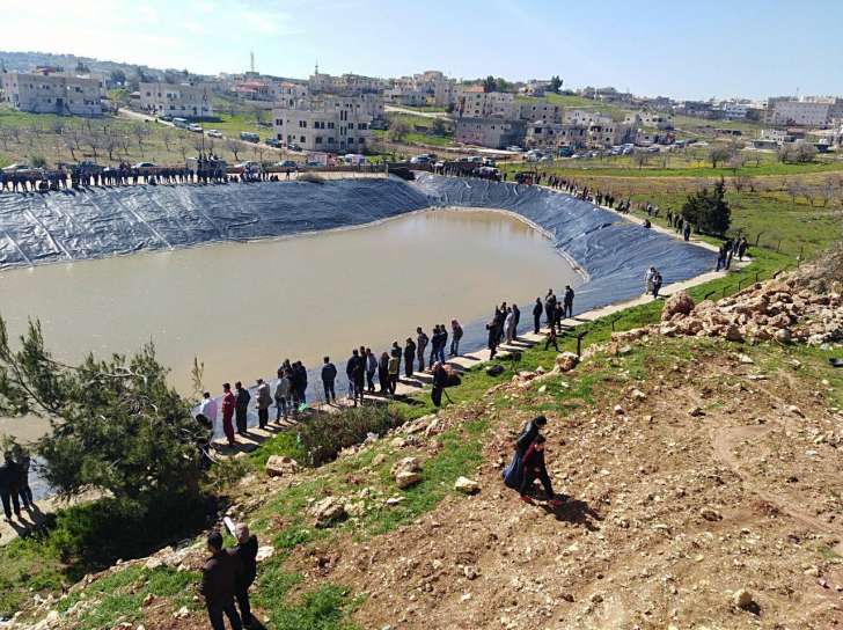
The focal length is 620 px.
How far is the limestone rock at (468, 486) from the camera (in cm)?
906.2
